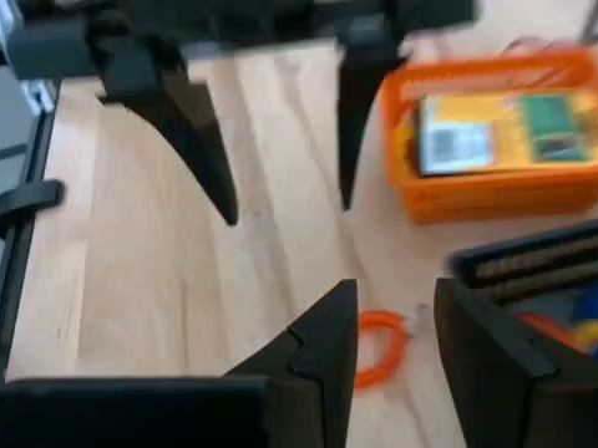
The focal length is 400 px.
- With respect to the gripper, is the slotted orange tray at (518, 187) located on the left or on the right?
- Right.
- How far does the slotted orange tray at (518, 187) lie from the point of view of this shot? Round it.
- 23cm.
